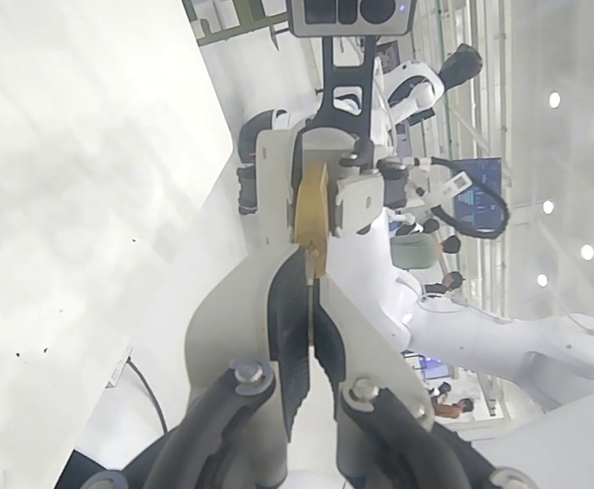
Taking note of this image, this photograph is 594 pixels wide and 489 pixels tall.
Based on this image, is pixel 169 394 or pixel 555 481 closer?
pixel 555 481

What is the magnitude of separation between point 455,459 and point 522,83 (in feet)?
20.59

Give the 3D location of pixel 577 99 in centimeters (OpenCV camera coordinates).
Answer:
(320.7, -167.3, 461.9)

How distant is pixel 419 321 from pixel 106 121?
0.43 metres

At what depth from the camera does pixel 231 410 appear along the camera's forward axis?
0.08m

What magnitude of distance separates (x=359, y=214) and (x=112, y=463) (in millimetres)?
673

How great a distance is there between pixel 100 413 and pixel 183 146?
449 mm

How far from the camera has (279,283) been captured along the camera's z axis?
11.9 centimetres

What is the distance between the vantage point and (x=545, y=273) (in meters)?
5.49

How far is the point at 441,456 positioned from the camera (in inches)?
2.88

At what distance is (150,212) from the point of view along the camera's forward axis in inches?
17.43

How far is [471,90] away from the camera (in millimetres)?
5412

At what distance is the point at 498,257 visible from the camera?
5.74m

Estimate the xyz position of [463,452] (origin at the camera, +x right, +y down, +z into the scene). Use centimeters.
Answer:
(3.4, 4.2, 7.8)

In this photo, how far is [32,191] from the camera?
0.30 m

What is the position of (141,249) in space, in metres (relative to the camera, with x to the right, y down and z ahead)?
(-0.151, 0.005, 0.413)

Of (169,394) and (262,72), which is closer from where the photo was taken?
(169,394)

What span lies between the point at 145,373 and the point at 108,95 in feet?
3.79

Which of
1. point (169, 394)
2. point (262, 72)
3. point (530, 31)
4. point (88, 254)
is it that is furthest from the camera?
point (530, 31)

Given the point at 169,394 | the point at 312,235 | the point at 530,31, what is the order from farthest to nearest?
the point at 530,31, the point at 169,394, the point at 312,235

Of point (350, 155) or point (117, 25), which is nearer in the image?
point (350, 155)

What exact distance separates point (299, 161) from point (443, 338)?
462 millimetres

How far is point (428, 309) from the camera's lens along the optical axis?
560mm
